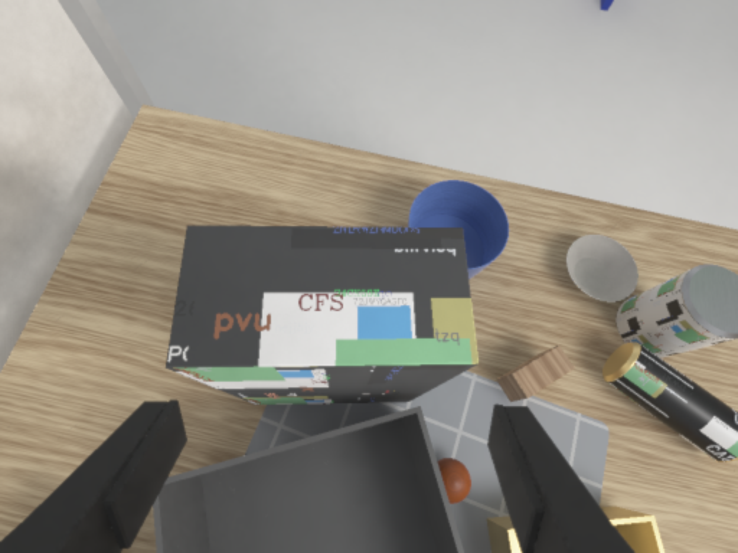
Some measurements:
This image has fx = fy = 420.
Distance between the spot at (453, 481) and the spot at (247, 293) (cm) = 27.9
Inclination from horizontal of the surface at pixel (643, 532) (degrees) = 90
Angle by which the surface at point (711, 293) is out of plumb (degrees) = 90
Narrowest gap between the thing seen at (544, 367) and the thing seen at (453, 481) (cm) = 8.7
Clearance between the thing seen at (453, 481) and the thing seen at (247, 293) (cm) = 6.1
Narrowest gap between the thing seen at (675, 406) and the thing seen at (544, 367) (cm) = 4.6
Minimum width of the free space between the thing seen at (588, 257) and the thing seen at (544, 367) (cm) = 8.2
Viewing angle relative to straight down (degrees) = 22
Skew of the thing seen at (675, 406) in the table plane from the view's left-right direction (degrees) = 39
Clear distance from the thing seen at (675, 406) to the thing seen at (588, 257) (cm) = 4.8
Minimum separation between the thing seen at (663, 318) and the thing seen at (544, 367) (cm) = 9.5
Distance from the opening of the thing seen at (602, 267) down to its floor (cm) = 2.2
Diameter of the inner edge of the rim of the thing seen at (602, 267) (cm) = 8.3
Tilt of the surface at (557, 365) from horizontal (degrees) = 0
